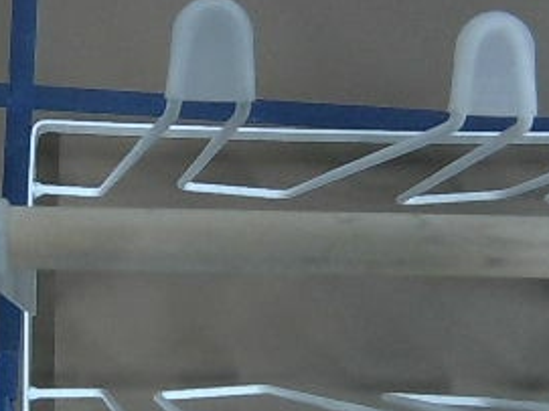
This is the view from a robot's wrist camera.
If you measured straight from pixel <424, 407> to pixel <519, 290> with a ruler, what would you get?
=> 0.06 meters.
Could you estimate how far pixel <450, 337> is from the camera?
=> 0.38 meters.
Which of these two is further from the camera: pixel <205, 98>, pixel <493, 179>?
=> Pixel <493, 179>.
Give me the depth of pixel <525, 211>.
=> 0.40 meters.
Tell me how far into the scene pixel <424, 407> sits, measured from the camera.
=> 0.37 meters.
Depth reading at pixel <519, 290>?
=> 0.39 meters.
So how far away from us is pixel <94, 175> in this picture?
=> 0.37 meters.
